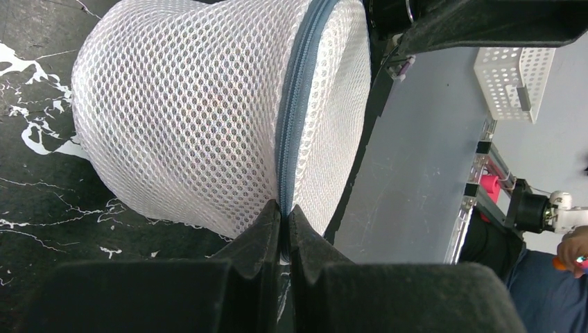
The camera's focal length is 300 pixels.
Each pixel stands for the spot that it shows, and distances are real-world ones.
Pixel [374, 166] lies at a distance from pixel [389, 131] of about 2.5 inches.
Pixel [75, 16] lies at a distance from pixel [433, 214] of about 24.4 inches.
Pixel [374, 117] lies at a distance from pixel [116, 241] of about 14.0 inches.
